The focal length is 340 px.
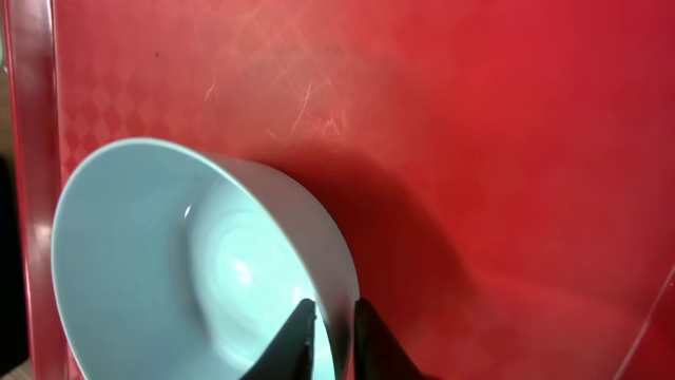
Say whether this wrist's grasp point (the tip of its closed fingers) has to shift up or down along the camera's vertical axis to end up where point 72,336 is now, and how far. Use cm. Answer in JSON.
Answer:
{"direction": "down", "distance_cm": 2.0}

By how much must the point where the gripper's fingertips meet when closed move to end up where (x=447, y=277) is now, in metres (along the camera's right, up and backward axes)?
(0.038, 0.005, -0.019)

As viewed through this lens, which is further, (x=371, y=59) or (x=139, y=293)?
(x=139, y=293)

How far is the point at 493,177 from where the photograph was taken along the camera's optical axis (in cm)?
10.3

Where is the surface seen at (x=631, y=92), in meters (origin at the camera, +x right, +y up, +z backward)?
(0.075, 0.025, -0.086)

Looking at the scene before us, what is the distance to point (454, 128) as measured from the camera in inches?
4.15

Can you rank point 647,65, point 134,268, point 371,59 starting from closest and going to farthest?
point 647,65
point 371,59
point 134,268

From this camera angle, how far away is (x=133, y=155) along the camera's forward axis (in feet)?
0.373

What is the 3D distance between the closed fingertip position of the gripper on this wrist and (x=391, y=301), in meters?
0.037

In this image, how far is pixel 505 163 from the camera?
0.331ft

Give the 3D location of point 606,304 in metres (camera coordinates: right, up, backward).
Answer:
(0.077, -0.033, -0.096)

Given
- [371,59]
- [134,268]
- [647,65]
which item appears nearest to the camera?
[647,65]

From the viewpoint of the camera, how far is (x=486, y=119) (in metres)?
0.101

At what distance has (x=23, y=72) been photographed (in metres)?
0.182

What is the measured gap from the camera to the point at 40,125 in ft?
0.626

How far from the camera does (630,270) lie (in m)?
0.093

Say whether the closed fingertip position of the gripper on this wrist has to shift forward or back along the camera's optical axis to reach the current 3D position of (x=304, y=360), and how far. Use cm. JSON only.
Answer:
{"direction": "back", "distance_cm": 2.8}

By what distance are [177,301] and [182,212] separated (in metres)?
0.040

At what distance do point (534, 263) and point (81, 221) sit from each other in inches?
6.08

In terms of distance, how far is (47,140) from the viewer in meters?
0.195

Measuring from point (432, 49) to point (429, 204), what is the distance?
0.048 m

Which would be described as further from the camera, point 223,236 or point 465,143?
point 223,236

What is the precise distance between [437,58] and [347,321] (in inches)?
3.21

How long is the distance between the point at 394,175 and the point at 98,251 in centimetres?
11.7

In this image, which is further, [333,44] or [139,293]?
[139,293]

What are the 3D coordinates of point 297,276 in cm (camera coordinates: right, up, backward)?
(-1.4, -3.4, -13.6)

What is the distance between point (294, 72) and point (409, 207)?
0.209 feet
